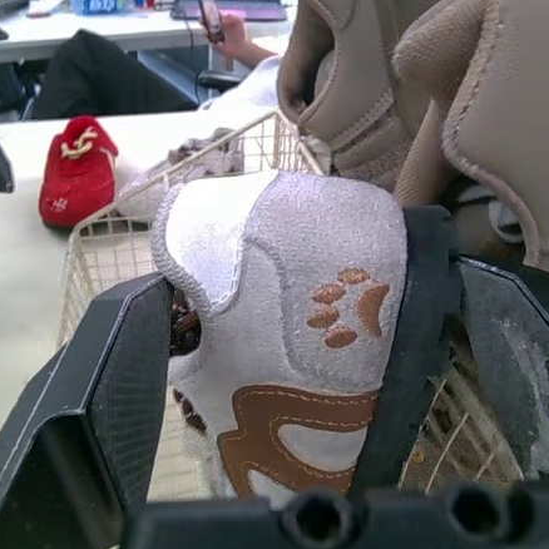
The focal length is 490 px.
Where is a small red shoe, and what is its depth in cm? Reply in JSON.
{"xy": [79, 172], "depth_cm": 50.5}
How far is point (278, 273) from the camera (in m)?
0.094
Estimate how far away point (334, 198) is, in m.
0.103
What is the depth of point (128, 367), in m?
0.075
